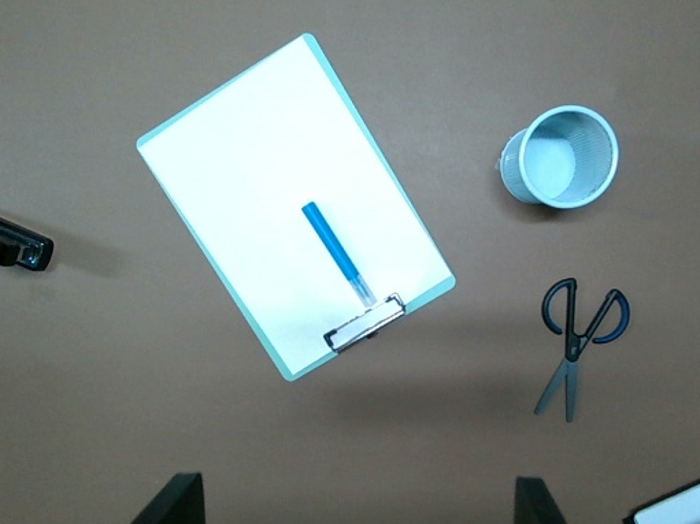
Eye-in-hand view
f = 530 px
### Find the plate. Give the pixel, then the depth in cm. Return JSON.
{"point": null, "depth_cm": null}

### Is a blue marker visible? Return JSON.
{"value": true}

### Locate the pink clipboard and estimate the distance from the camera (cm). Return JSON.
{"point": null, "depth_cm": null}

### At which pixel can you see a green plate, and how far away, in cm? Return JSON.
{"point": null, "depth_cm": null}

